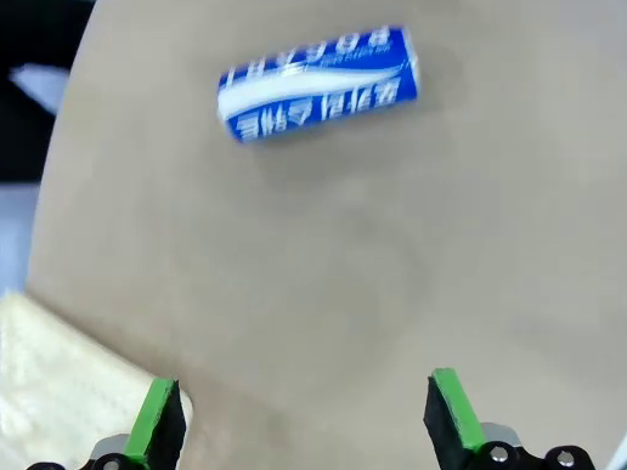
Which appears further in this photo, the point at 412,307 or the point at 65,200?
the point at 65,200

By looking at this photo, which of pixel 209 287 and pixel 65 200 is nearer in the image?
pixel 209 287

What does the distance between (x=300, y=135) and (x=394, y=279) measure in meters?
0.128

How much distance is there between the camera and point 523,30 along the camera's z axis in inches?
11.09

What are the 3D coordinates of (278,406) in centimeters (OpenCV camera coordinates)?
(-2.9, 14.3, 34.9)

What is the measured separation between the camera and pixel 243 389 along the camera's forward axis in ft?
1.164

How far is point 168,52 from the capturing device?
1.134 ft

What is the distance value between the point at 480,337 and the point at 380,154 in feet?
0.505

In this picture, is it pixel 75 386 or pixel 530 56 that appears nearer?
pixel 530 56

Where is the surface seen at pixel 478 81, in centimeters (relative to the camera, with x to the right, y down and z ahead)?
(12.0, -11.3, 29.4)

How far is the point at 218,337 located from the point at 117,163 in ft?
0.586

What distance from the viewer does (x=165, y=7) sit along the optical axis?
0.344m

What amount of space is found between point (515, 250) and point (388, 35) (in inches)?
6.83

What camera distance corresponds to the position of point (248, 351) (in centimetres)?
35.1

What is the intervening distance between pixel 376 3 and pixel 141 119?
0.217 m

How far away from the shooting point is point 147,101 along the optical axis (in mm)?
353

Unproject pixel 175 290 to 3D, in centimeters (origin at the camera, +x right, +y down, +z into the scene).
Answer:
(-11.8, 4.7, 36.1)

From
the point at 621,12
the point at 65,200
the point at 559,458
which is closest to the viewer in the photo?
the point at 559,458

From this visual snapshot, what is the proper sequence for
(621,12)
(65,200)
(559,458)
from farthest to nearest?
(65,200) > (621,12) > (559,458)

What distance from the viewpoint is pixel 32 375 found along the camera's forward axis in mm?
304

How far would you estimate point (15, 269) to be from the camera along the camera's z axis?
4.784ft

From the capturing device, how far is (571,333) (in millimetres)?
290

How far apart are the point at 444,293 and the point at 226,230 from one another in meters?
0.175
